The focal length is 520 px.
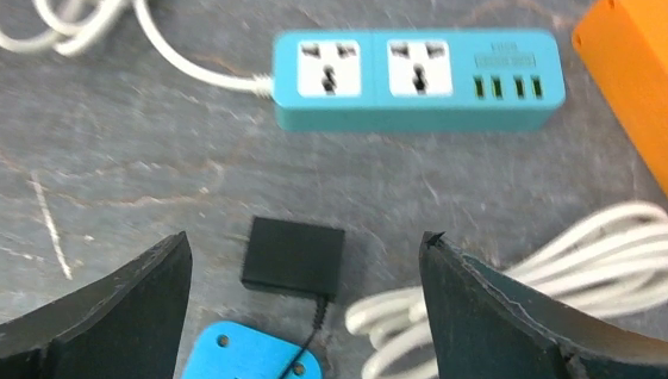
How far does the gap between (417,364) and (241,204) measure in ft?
0.41

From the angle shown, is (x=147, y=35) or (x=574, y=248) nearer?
(x=574, y=248)

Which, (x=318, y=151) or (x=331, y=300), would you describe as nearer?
(x=331, y=300)

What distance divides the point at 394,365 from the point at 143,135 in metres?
0.19

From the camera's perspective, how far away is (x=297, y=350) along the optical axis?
25.1cm

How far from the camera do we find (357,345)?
268 millimetres

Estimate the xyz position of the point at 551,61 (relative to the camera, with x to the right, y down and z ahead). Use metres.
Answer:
(0.119, -0.070, 0.286)

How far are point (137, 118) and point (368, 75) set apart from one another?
0.14 meters

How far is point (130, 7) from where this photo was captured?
328 mm

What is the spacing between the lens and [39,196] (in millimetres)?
288

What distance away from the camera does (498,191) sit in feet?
0.97

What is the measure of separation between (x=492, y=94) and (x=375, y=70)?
64mm

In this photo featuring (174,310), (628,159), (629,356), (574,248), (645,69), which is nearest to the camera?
(629,356)

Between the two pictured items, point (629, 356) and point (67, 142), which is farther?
point (67, 142)

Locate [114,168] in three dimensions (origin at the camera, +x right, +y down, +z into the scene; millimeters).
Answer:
(-128, -12, 294)

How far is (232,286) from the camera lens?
0.903ft

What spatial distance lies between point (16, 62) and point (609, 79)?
0.36 m

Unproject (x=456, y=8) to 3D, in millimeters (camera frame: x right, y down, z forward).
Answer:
(78, -116, 333)

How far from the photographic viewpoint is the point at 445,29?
12.90 inches

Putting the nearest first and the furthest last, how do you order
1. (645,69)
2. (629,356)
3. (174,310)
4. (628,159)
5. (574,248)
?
(629,356) → (174,310) → (574,248) → (645,69) → (628,159)

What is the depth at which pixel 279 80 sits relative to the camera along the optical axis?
0.919 ft

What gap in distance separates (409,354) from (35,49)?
259 millimetres

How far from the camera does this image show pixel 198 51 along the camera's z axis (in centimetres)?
31.9
